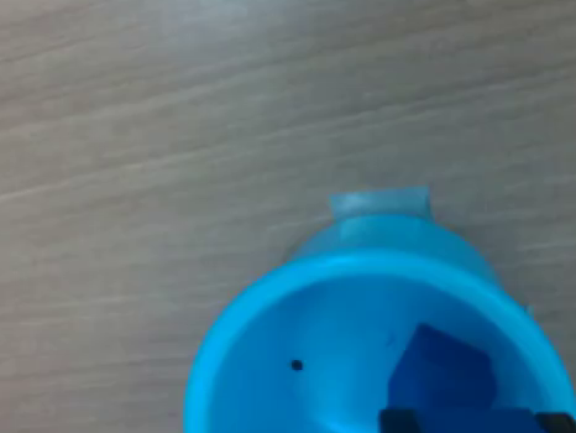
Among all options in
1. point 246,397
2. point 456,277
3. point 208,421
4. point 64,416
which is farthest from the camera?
point 64,416

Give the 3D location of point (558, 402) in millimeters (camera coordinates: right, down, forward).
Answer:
(65, 44, 180)

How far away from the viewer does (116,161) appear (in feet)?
0.87

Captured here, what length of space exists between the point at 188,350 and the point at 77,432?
2.25 inches

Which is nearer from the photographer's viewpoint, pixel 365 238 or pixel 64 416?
pixel 365 238

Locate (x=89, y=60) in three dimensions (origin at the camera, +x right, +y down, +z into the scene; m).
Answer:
(-0.067, -0.053, 0.259)

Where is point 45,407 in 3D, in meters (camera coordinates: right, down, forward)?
(-0.092, 0.072, 0.296)

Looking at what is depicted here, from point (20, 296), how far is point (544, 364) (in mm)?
192

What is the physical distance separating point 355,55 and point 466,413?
129 millimetres

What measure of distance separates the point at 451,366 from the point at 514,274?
4.1cm

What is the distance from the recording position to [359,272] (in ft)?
0.61

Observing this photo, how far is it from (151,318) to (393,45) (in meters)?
0.13

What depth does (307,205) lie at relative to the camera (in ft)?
0.85

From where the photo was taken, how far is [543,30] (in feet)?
0.76

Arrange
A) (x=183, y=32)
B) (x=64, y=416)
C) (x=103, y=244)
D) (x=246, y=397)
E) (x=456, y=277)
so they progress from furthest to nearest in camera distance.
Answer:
(x=64, y=416), (x=103, y=244), (x=183, y=32), (x=246, y=397), (x=456, y=277)

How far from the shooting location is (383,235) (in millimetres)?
212

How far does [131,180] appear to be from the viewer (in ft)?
0.88

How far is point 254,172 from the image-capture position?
0.26 meters

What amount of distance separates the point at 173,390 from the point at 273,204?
0.267 ft

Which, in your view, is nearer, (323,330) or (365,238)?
(365,238)

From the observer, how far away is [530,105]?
23.7 centimetres

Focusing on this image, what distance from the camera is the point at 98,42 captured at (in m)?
0.26

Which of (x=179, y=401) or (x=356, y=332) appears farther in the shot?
(x=179, y=401)
